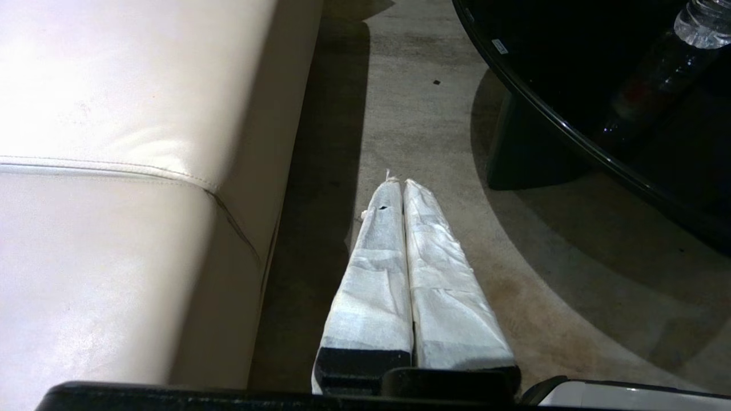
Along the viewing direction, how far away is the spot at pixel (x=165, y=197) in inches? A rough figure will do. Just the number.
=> 13
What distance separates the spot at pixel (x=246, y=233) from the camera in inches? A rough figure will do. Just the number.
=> 18
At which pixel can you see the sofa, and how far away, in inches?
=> (x=115, y=170), 14 inches
